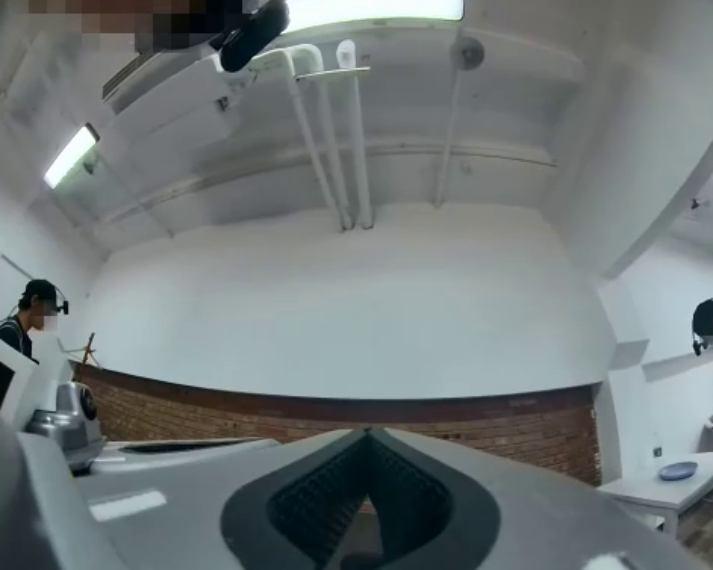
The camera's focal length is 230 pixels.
Q: Judging by depth only, is the spot at 312,416 nearer to the viewer than the spot at 194,183?
(A) Yes (B) No
A: (A) Yes
Q: Judging by depth only, is the spot at 356,111 nearer to the viewer than the spot at 465,315?
(A) No (B) Yes
A: (B) Yes
Q: Report the point-to-point distance between the spot at 356,111 and the spot at 342,401.
(A) 122 cm (B) 177 cm
A: (B) 177 cm
Q: The spot at 342,401: less than 200 cm from camera?
(A) No (B) Yes
A: (B) Yes
Q: how far apart the spot at 380,319 and the spot at 465,315
(A) 32 cm (B) 101 cm (C) 57 cm
A: (C) 57 cm
